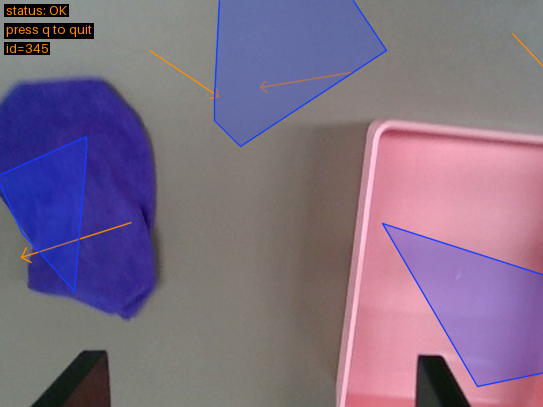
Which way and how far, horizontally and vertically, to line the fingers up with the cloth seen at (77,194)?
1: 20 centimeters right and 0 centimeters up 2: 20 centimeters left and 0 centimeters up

2

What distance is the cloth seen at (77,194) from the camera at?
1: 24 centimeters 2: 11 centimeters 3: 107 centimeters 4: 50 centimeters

4

